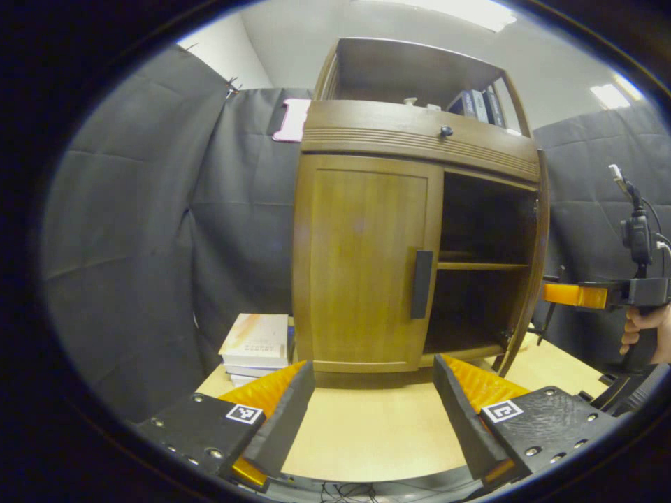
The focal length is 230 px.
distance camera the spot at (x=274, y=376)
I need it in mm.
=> Roughly 109 millimetres.
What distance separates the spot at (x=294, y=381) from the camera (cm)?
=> I'd say 10.5 centimetres.
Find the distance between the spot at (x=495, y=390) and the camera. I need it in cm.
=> Maybe 6.6 centimetres.
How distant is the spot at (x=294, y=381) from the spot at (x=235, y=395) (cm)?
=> Close to 3.7 centimetres.
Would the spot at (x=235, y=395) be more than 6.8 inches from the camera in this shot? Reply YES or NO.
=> NO
